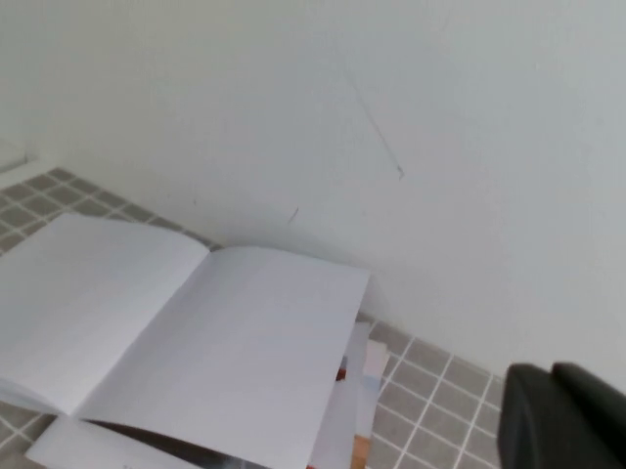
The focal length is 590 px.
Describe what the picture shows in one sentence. Blank white pages lie spread open on top of other papers over a grey tiled surface beside a pale, scuffed wall, with a dark blurry shape in the lower right corner.
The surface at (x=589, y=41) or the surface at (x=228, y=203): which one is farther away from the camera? surface at (x=228, y=203)
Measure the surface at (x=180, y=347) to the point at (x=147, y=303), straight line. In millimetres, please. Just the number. 88
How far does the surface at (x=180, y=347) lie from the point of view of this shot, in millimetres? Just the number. 549
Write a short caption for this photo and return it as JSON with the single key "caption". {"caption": "An open book with blank white pages near a plain wall"}
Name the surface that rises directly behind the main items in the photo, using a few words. a plain whitish wall
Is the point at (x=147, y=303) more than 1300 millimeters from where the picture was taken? No
